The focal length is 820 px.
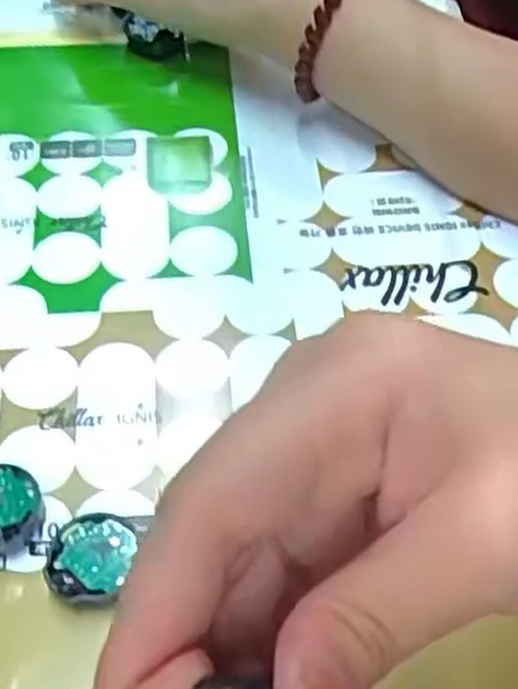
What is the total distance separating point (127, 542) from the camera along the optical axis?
259 mm

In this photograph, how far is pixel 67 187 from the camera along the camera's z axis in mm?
373

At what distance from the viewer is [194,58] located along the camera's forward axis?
416 millimetres

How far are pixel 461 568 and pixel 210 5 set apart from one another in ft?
1.058

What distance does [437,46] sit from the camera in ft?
1.161

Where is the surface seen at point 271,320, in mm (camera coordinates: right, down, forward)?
(5, -9, 328)

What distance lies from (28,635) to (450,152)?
25.4cm

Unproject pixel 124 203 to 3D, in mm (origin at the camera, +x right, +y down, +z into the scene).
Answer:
(-58, -60, 367)

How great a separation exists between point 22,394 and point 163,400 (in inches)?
2.07

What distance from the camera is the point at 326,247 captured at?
35.3cm

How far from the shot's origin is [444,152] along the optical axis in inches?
14.19

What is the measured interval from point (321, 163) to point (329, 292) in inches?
3.08

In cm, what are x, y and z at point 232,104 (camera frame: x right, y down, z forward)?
(-1.2, -11.2, 40.4)

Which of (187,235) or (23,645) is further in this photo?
(187,235)

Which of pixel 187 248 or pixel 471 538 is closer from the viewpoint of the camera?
pixel 471 538

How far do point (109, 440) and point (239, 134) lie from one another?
0.171m

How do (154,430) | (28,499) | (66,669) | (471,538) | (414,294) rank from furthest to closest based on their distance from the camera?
(414,294)
(154,430)
(28,499)
(66,669)
(471,538)

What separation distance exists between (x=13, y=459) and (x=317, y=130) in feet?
0.684

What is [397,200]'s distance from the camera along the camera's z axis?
1.209 feet

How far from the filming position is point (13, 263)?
345mm

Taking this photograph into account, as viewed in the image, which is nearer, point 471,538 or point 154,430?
point 471,538

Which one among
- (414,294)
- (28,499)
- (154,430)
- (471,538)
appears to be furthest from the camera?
(414,294)

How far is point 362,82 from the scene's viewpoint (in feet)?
1.212
